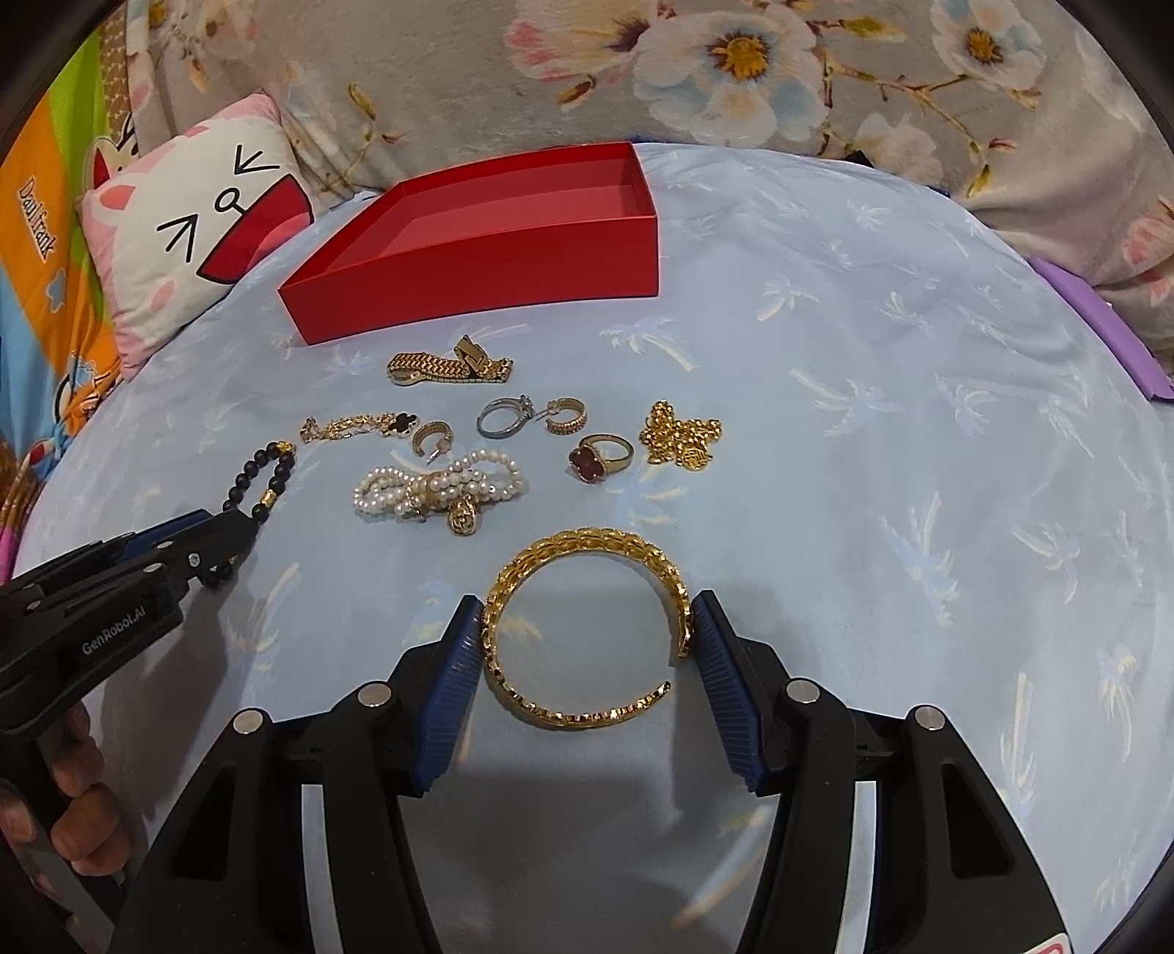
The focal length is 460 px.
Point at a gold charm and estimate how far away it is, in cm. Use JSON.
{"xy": [670, 439], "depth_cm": 16.8}
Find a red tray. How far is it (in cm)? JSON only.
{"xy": [540, 227], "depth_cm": 20.5}
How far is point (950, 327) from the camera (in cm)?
21.2
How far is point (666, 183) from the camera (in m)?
0.35
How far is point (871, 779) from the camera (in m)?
0.06
